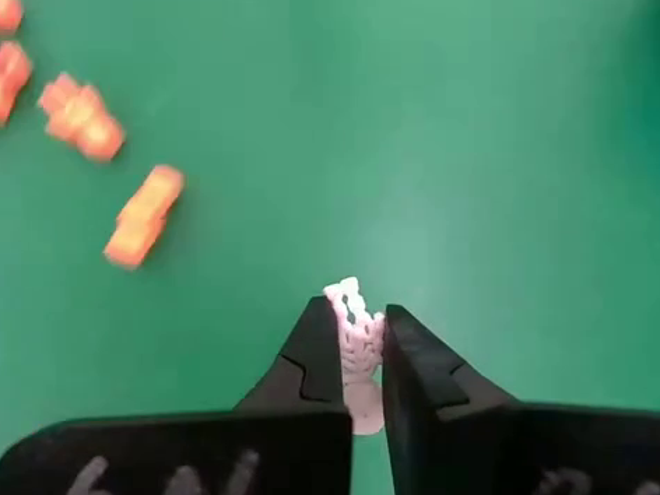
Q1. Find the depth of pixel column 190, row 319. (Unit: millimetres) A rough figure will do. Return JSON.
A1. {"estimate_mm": 170}

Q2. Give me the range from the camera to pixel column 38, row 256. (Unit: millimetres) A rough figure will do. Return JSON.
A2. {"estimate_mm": 171}

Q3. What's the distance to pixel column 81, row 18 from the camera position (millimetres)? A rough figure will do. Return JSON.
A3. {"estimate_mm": 193}

